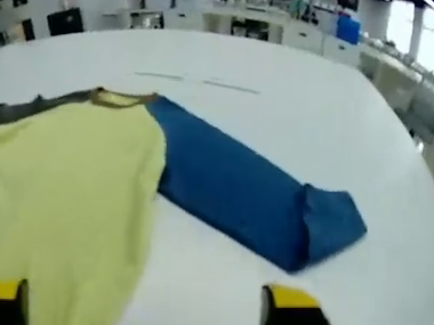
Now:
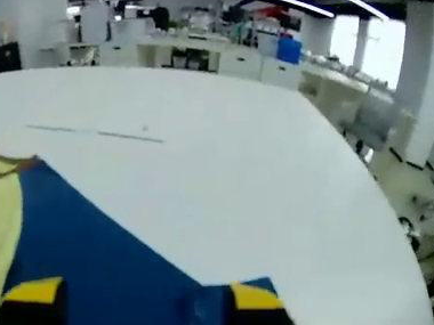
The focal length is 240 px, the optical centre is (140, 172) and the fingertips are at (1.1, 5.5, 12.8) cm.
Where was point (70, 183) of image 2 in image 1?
[194, 114]
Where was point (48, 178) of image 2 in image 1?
[174, 109]
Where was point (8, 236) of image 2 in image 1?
[155, 148]
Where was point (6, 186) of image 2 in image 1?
[136, 113]
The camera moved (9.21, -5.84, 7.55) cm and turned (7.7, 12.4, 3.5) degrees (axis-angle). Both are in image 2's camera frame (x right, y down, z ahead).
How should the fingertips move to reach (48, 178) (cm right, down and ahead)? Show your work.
Match in image 1: (174, 109)
Lens distortion: too large to triangulate
Depth by eye ~ 31.2 cm
Right of the camera ~ -12.5 cm
Down from the camera ~ 0.8 cm
Offset = (right, down, depth) - fingertips = (-12.5, 0.8, 31.2) - (1.1, 5.5, 12.8) = (-13.6, -4.7, 18.4) cm
Between the fingers? no
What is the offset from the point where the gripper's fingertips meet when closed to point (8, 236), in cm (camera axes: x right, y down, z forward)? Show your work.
Match in image 1: (155, 148)
Lens distortion: too large to triangulate
Depth by eye ~ 21.9 cm
Right of the camera ~ -13.8 cm
Down from the camera ~ 6.8 cm
Offset = (right, down, depth) - fingertips = (-13.8, 6.8, 21.9) - (1.1, 5.5, 12.8) = (-14.9, 1.3, 9.1) cm
Between the fingers? no
